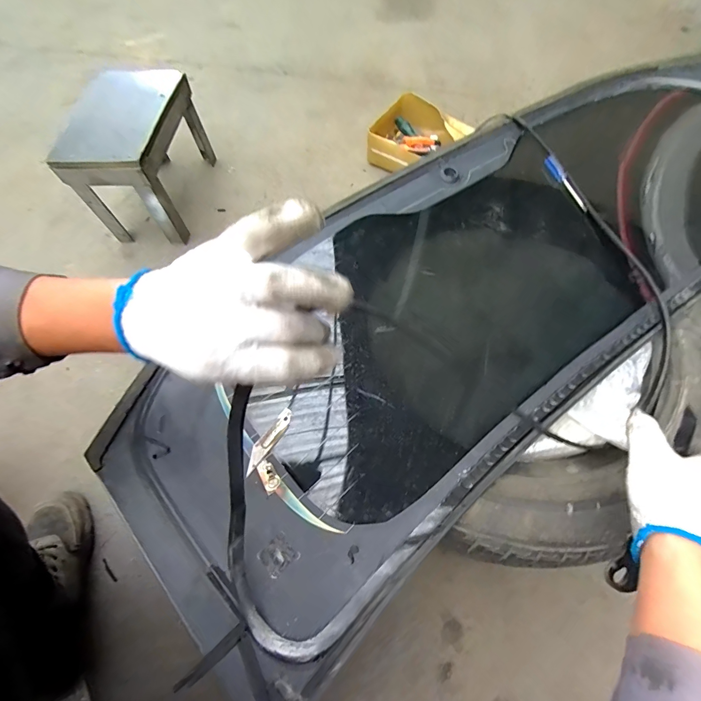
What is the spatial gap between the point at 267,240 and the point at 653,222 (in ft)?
2.150

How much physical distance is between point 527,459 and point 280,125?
1.155m

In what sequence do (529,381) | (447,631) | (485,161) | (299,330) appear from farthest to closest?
(485,161) > (447,631) > (529,381) > (299,330)

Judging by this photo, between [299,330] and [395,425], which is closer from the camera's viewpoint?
[299,330]

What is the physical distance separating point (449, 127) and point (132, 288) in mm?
982

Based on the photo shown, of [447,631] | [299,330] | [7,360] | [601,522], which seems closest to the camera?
[299,330]

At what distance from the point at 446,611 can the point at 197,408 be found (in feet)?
1.533

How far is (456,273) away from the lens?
532mm

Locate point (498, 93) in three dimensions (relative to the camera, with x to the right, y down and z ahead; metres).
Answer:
(0.506, -0.879, 1.206)

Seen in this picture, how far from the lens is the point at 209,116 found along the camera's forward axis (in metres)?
1.061

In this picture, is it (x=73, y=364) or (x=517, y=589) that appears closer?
(x=517, y=589)

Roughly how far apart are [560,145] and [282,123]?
0.826m

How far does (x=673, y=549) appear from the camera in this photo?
0.820 ft

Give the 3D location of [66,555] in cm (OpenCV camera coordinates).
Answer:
(-41.2, 29.8, 51.2)

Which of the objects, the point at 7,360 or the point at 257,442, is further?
the point at 257,442

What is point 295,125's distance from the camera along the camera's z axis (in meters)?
1.098

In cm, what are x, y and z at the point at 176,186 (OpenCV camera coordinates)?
(-50.1, -47.4, 101.6)

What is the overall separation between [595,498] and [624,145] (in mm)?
622

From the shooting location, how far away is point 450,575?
0.536 m

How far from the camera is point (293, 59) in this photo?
3.979 ft

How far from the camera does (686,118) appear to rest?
632 millimetres

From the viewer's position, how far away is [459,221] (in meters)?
0.576

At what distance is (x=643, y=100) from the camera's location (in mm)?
658
